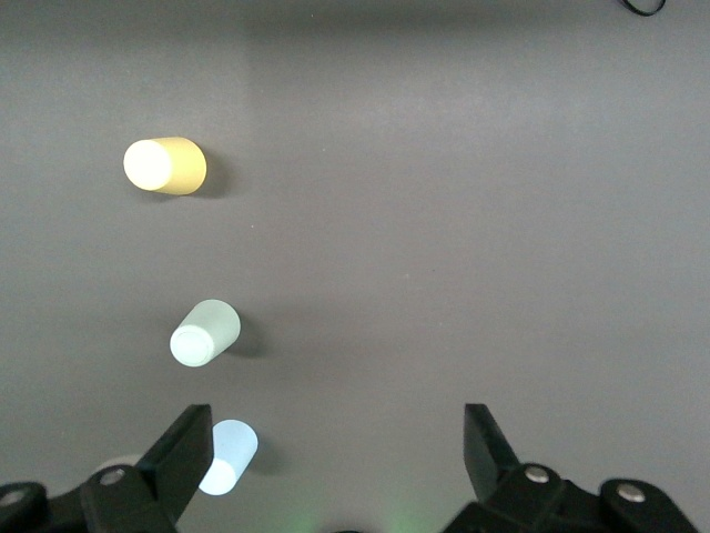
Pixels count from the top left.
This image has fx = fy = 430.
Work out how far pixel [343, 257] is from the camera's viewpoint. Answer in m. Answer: ~0.595 m.
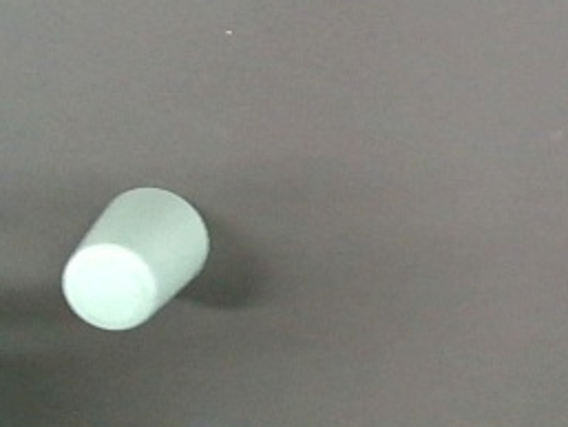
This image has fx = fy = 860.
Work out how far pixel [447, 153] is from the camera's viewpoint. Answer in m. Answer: ~0.559 m.
